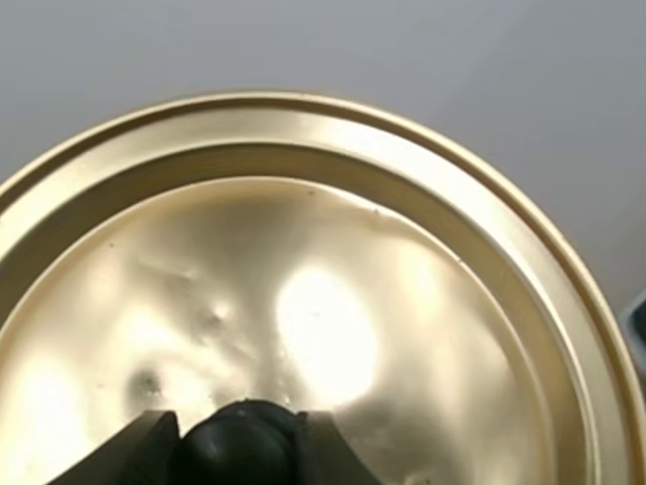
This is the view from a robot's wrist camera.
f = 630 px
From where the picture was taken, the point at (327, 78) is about 374 millimetres away.
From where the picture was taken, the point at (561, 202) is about 535 millimetres away.
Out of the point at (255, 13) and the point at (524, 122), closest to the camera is the point at (255, 13).
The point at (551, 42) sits 446 millimetres from the camera.
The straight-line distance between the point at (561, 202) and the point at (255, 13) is 321 millimetres.
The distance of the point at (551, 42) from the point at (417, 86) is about 112 millimetres.
